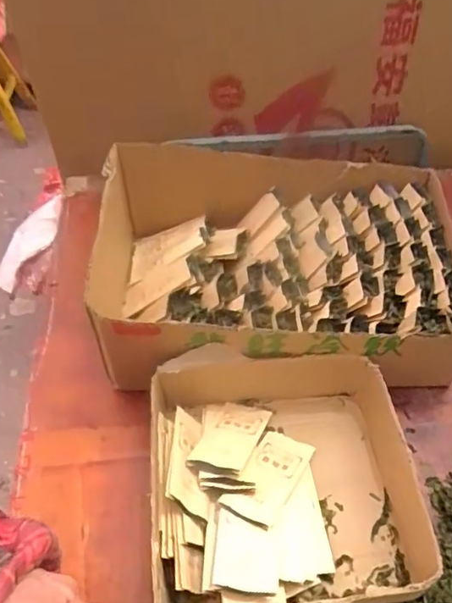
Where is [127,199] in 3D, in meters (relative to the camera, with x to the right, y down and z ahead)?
(-0.128, -0.133, 0.702)

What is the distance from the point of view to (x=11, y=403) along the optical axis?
149.5 centimetres

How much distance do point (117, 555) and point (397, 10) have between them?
724mm

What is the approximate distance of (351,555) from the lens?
1.494 feet

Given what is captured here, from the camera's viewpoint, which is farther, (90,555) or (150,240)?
(150,240)

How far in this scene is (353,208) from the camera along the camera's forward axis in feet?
2.03

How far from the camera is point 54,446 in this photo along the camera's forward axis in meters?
0.54

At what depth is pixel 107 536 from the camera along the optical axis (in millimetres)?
489

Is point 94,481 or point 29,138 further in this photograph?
point 29,138

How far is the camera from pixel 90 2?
0.88m

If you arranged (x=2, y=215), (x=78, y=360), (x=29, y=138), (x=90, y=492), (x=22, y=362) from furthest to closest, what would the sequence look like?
(x=29, y=138)
(x=2, y=215)
(x=22, y=362)
(x=78, y=360)
(x=90, y=492)

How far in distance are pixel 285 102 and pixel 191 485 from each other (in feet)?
1.97

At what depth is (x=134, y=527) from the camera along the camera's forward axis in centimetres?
49.1

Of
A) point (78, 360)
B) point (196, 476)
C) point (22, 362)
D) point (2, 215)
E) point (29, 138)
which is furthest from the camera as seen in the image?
point (29, 138)

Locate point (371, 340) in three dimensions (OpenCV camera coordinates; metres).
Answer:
(0.141, 0.038, 0.493)

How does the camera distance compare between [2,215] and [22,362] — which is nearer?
[22,362]

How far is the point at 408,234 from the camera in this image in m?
0.58

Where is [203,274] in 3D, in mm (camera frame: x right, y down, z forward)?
(-25, -30, 608)

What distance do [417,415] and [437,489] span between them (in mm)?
88

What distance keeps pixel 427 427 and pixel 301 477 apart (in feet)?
0.53

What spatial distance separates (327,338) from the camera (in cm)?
49.1

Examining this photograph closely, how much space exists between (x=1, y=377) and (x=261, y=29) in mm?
1200

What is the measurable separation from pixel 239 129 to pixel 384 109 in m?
0.23
